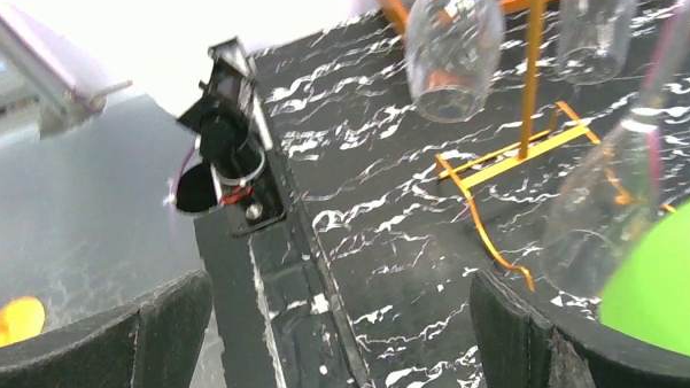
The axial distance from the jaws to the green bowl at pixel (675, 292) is 0.013 meters.
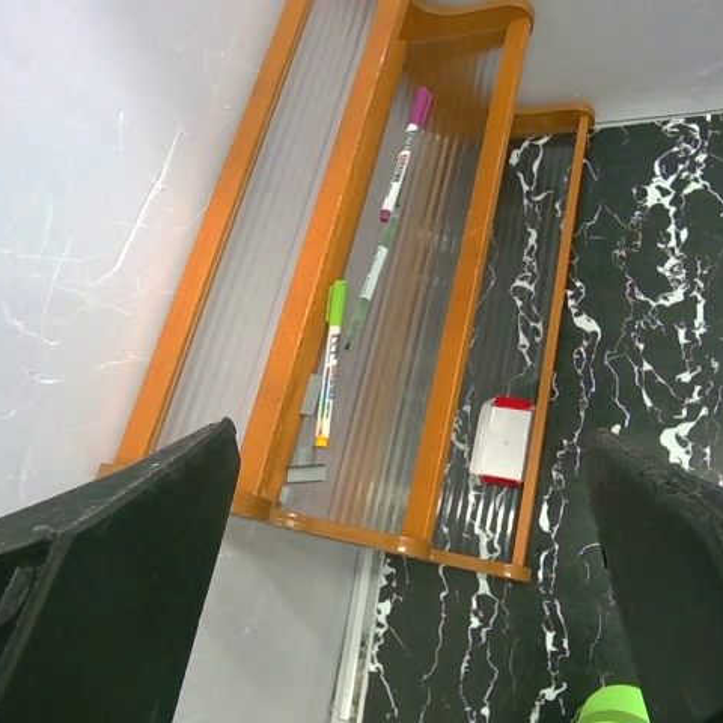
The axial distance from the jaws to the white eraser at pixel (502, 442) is 0.212 meters.
